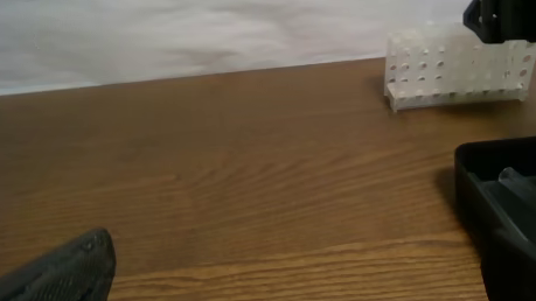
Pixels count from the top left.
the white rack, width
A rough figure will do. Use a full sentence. The breadth of the white rack is about 10 cm.
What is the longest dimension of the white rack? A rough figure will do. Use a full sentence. The true length of the white rack, not its pixel size, is 18 cm.
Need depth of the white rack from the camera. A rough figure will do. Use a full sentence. Measured from the camera, the white rack is 46 cm away.
